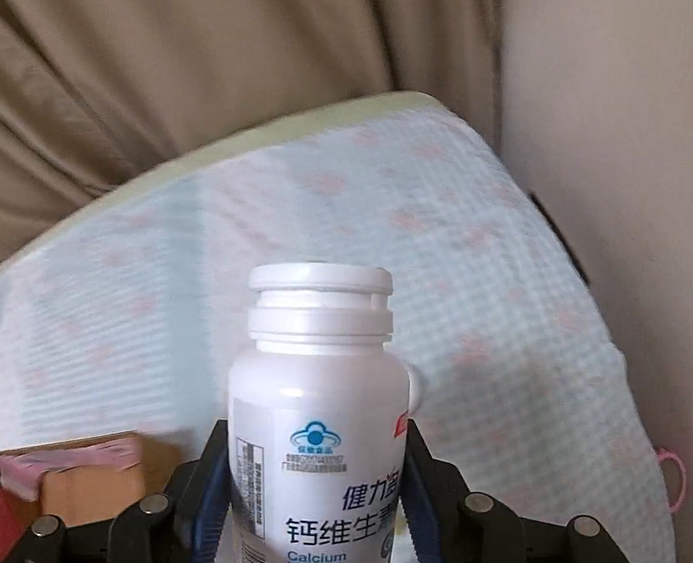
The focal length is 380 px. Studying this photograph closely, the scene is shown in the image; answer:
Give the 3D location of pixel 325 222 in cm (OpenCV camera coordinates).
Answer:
(-3.0, -8.5, 54.3)

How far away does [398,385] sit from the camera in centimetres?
8.7

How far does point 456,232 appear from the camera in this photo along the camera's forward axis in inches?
19.69

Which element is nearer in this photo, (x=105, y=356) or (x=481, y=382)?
(x=481, y=382)

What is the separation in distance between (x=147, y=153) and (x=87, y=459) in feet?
2.27

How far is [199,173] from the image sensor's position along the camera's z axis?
655 mm

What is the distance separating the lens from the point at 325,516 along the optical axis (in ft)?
0.24

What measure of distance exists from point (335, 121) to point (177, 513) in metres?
0.70

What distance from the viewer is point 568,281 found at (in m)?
0.44

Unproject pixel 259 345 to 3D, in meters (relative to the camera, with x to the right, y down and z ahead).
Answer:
(-0.021, 0.015, 0.089)

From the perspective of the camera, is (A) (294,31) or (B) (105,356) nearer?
(B) (105,356)

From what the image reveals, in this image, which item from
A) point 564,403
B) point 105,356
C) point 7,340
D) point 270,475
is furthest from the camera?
point 7,340

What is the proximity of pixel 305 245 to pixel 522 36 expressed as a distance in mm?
556

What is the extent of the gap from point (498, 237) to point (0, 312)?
1004 mm

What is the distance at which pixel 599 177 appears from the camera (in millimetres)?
499

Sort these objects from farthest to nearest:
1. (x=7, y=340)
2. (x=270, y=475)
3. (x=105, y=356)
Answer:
(x=7, y=340)
(x=105, y=356)
(x=270, y=475)

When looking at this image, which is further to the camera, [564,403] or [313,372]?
[564,403]

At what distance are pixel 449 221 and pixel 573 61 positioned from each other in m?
0.35

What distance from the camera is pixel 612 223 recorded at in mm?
501

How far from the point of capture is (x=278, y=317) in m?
0.09

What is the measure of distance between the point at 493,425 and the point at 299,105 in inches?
26.50

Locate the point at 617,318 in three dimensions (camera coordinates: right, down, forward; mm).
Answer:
(476, 46, 539)

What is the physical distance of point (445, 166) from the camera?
0.57 m
